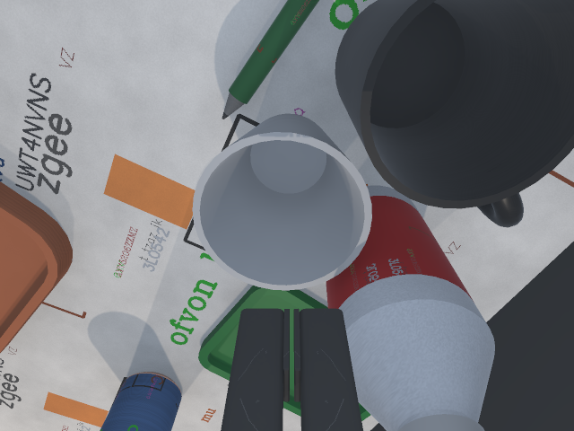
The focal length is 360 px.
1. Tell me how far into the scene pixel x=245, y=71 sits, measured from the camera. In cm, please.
Approx. 18.5 centimeters
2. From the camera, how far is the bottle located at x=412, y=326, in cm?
Approx. 12.8 centimeters
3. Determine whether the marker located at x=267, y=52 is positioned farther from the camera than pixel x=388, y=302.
Yes
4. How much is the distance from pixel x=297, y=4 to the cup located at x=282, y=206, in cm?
Approx. 10.4 centimeters
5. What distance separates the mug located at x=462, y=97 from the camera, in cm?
Approx. 18.1 centimeters
